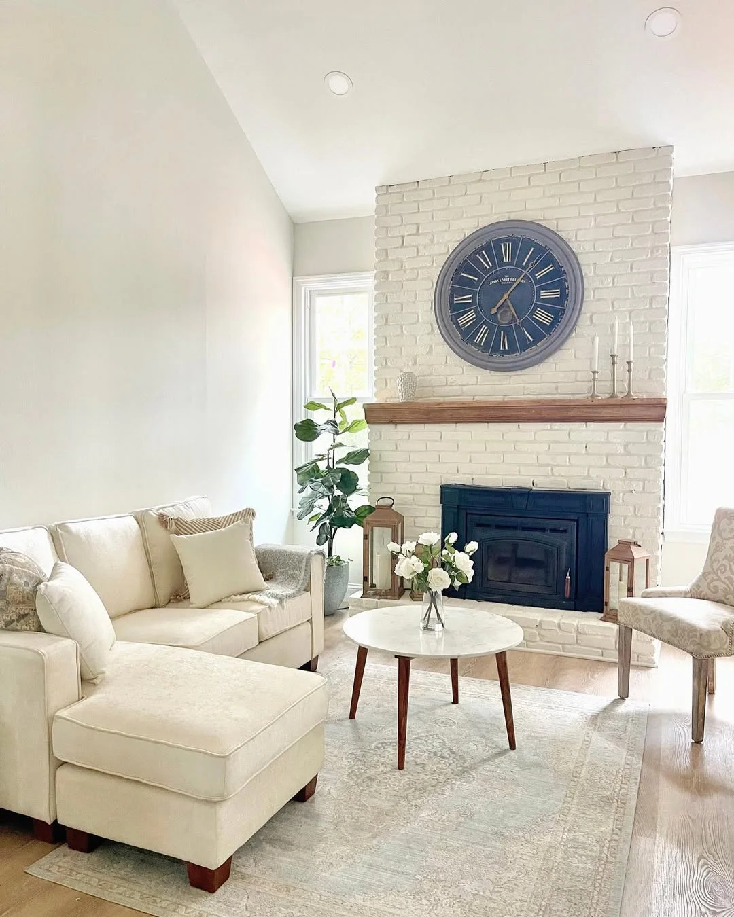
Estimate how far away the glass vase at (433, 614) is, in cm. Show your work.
Opposite edges: (435, 591), (431, 632)
Actual span ≈ 17.3 cm
Apparent span = √((435 - 431)² + (632 - 591)²) = 41 px
Focal length ≈ 730 px
Distance = focal length × actual span / apparent span = 730 × 17.3 / 41 = 308.0 cm
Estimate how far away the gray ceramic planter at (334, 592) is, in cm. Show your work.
Opposite edges: (337, 564), (333, 615)
Actual span ≈ 34.7 cm
Apparent span = √((337 - 333)² + (615 - 564)²) = 51 px
Distance = focal length × actual span / apparent span = 730 × 34.7 / 51 = 496.7 cm
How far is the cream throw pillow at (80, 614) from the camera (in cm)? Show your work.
Opposite edges: (40, 583), (106, 670)
Actual span ≈ 35.1 cm
Apparent span = √((106 - 40)² + (670 - 583)²) = 109 px
Distance = focal length × actual span / apparent span = 730 × 35.1 / 109 = 235.1 cm
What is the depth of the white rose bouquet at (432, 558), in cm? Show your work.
Opposite edges: (387, 547), (478, 547)
Actual span ≈ 38.2 cm
Apparent span = 478 - 387 = 91 px
Distance = focal length × actual span / apparent span = 730 × 38.2 / 91 = 306.4 cm
